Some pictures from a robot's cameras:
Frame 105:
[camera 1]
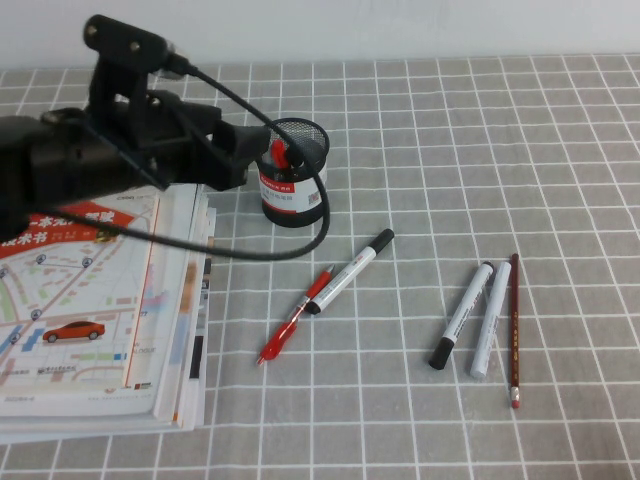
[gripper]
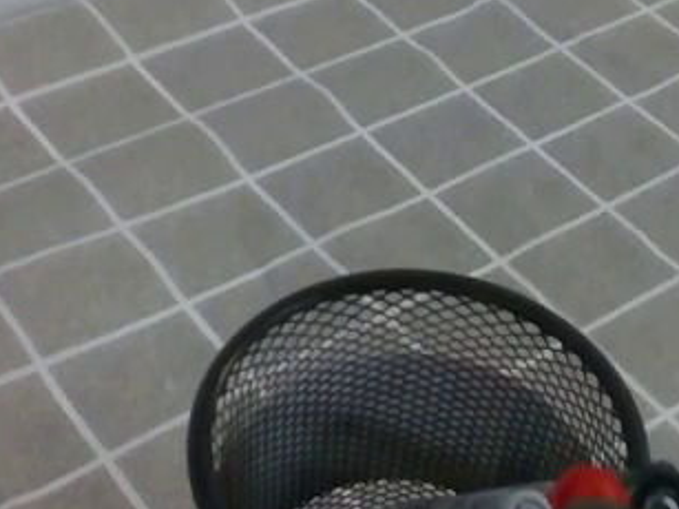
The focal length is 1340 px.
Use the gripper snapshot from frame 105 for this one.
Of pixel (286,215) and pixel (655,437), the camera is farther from pixel (286,215).
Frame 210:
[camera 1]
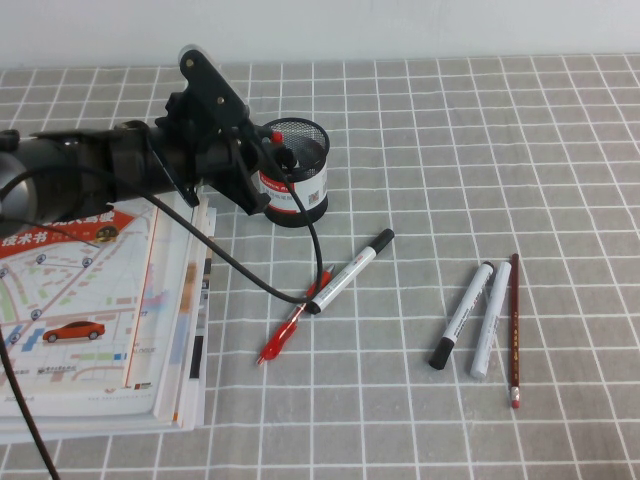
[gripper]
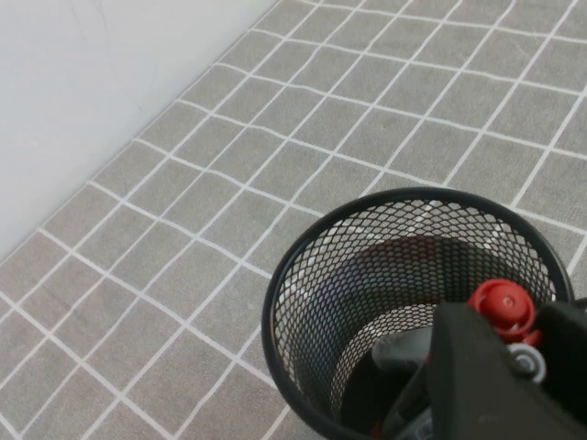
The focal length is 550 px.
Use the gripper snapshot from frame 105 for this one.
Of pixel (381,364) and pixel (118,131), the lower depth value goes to pixel (381,364).
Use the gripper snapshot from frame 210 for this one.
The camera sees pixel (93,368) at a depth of 309 millimeters.
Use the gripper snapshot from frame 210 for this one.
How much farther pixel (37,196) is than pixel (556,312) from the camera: 287 millimeters.
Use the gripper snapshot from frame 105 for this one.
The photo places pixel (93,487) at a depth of 367 millimeters.
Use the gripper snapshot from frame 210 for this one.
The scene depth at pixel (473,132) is 334 millimeters.
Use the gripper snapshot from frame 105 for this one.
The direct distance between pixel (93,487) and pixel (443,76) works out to 217 millimeters.
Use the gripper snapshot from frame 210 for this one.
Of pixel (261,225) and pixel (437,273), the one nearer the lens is pixel (437,273).
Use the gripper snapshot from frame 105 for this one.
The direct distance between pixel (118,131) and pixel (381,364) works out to 204 millimeters.
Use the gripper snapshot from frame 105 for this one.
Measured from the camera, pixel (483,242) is 442 millimeters away.
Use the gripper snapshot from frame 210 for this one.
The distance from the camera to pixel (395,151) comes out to 343 millimeters.
